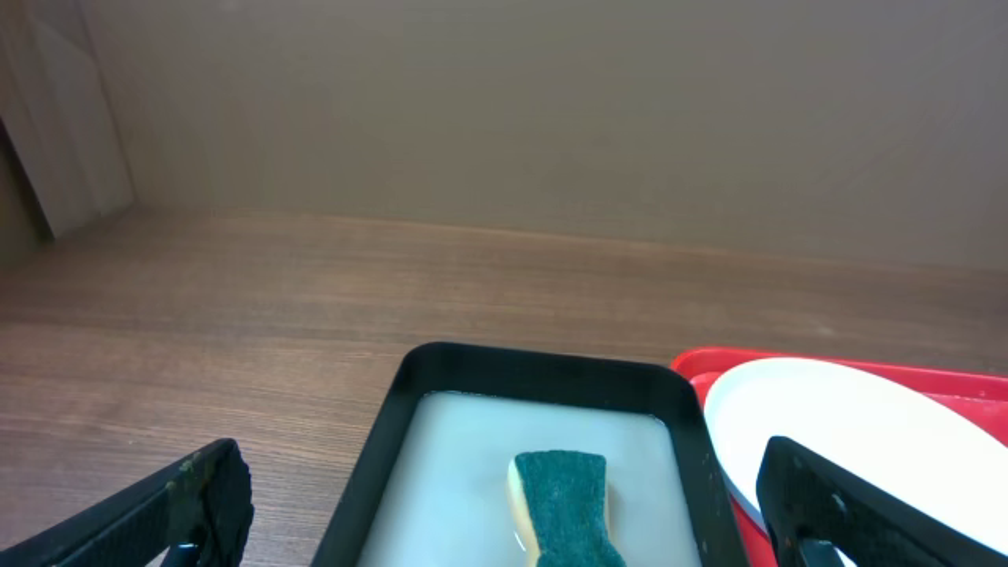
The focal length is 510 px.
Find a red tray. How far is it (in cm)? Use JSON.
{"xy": [970, 392], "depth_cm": 38.0}
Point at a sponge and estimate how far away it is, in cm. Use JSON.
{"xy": [558, 498], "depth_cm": 25.4}
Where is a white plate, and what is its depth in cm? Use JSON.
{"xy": [859, 418], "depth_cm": 34.8}
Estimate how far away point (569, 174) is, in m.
0.58
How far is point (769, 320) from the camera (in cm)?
46.7
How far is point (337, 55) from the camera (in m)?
0.54
